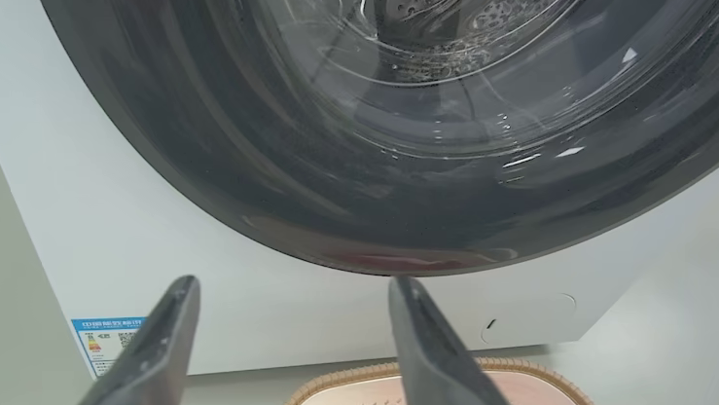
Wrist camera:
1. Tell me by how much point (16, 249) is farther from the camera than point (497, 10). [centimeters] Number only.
25.0
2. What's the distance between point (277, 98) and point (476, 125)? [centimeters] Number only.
15.1
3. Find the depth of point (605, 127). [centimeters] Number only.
37.8
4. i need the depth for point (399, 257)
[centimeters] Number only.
37.2
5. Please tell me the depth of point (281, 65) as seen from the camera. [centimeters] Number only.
29.1
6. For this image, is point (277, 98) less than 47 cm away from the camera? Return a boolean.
True
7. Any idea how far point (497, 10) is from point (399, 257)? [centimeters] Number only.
18.1
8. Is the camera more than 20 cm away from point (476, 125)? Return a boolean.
True
